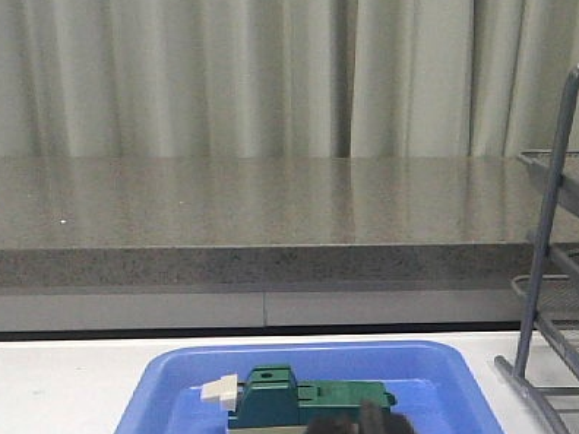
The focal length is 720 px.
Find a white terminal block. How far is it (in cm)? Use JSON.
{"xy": [224, 389], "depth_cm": 52.4}
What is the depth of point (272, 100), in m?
1.300
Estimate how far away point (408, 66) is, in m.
1.288
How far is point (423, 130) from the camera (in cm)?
131.7
